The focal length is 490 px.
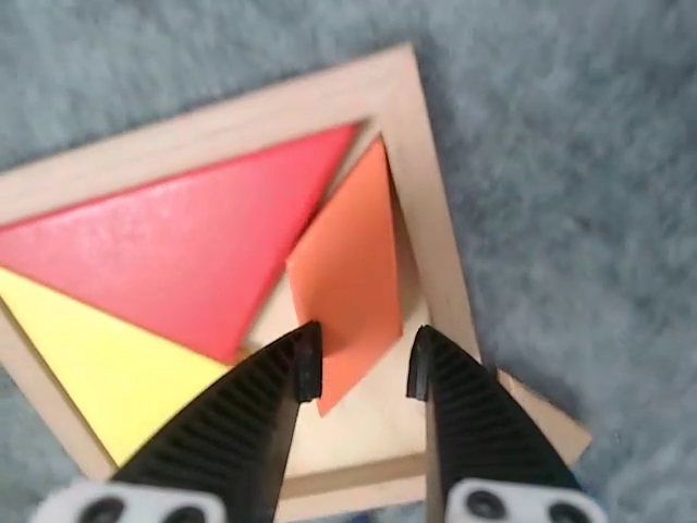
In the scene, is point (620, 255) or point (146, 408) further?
point (146, 408)

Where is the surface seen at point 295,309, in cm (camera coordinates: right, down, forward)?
(-1.7, 1.2, 12.7)

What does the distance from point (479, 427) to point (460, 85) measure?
0.068 m

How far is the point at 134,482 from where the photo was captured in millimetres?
75

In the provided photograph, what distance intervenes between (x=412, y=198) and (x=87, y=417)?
11.9 cm

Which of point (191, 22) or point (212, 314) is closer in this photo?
point (191, 22)

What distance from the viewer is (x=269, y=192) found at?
113 mm

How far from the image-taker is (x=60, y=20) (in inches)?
4.00

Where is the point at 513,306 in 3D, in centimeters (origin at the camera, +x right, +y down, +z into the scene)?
(4.0, 1.2, 12.7)

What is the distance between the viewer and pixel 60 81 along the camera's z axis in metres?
0.107

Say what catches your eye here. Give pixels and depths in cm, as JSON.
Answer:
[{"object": "yellow triangle", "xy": [98, 369], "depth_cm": 14.1}, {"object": "square wooden tray", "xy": [420, 132], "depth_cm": 10.4}, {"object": "red triangle", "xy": [184, 246], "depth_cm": 12.1}]

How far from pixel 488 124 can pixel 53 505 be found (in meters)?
0.102

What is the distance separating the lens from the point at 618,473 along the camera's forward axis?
153 millimetres

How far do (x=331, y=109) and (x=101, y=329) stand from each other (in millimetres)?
87

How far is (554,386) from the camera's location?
0.138m

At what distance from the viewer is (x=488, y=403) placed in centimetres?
9.6

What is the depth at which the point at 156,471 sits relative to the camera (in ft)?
0.255

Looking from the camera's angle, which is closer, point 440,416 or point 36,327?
point 440,416
